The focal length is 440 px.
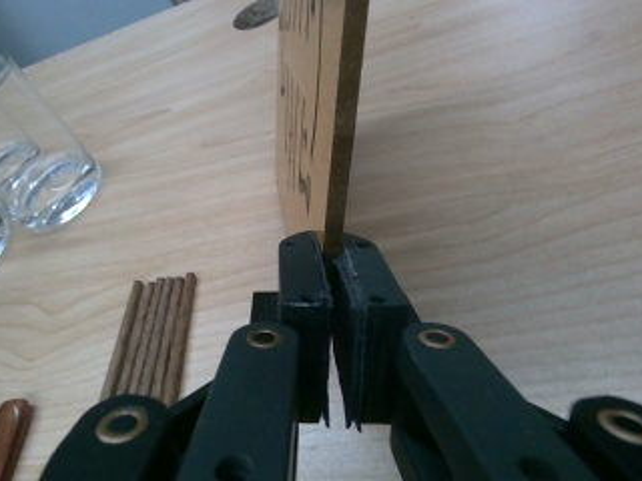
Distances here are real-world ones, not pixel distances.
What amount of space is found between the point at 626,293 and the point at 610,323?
0.012m

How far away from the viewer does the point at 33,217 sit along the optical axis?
0.824ft

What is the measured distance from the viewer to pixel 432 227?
18.0 cm

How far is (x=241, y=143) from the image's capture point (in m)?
0.253

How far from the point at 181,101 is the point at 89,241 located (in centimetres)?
12.4

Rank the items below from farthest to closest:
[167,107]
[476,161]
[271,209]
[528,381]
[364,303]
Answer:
[167,107] → [271,209] → [476,161] → [528,381] → [364,303]

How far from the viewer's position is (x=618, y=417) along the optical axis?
5.9 cm

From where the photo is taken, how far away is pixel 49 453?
16.9 centimetres

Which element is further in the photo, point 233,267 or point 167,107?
point 167,107

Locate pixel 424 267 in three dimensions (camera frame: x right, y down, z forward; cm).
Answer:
(3.9, 1.0, 17.0)

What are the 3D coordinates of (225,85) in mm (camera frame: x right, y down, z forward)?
(-67, -109, 301)

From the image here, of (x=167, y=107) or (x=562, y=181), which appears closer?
(x=562, y=181)

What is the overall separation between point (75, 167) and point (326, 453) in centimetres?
22.5

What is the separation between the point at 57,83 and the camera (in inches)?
16.05

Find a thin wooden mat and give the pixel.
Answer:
(334, 111)

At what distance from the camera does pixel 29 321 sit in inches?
8.64

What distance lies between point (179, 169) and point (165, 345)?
119mm

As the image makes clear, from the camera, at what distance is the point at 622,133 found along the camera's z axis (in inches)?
7.06
